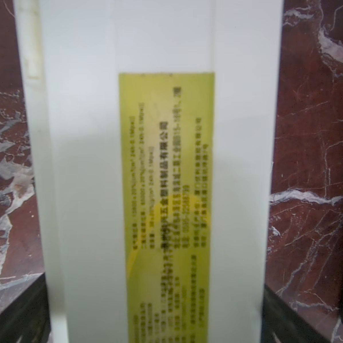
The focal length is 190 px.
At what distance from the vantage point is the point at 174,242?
0.222 feet

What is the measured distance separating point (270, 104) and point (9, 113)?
15.9cm

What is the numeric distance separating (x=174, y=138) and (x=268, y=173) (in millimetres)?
34

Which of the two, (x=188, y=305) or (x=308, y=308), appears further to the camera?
(x=308, y=308)

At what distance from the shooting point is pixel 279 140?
0.701ft

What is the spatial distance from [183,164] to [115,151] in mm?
23

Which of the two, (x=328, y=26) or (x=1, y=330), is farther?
(x=328, y=26)

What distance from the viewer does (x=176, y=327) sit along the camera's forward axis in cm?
7.2

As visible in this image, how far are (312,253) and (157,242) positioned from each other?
25.2cm

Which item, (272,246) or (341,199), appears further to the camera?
(341,199)

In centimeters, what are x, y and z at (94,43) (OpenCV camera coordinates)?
(-2.3, -3.5, 5.4)

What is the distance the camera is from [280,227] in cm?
22.5

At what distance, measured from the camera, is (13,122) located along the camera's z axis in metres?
0.12

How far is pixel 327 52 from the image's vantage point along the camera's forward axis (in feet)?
0.74

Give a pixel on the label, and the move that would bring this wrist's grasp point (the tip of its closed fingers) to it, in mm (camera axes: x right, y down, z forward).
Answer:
(166,193), offset (10, -43, -30)

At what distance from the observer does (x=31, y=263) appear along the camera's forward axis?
137 mm

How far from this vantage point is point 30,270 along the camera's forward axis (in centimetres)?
13.8

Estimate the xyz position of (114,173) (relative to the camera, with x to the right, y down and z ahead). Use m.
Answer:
(-0.019, 0.000, 0.061)
